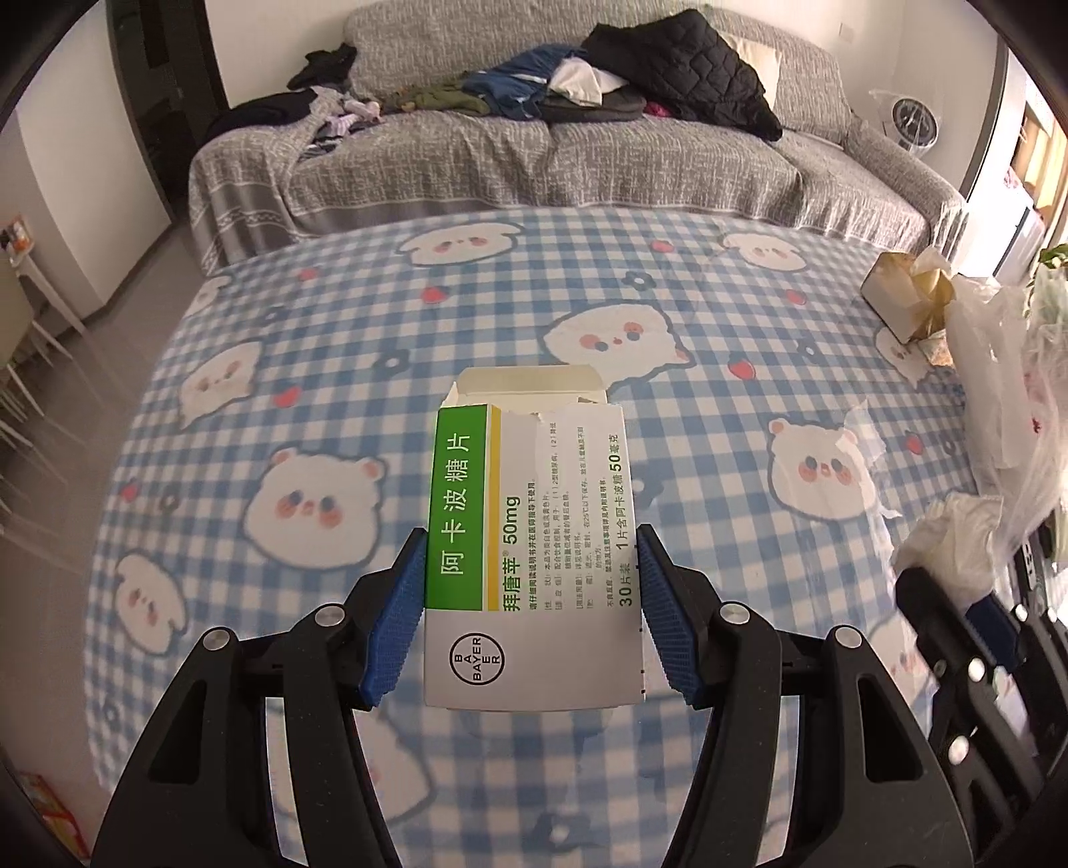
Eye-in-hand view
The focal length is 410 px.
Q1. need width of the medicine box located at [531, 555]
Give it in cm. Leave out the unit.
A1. 5.9

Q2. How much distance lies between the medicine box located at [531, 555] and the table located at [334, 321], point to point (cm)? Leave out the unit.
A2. 29.8

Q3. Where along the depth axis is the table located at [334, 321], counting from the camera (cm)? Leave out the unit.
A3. 31.7

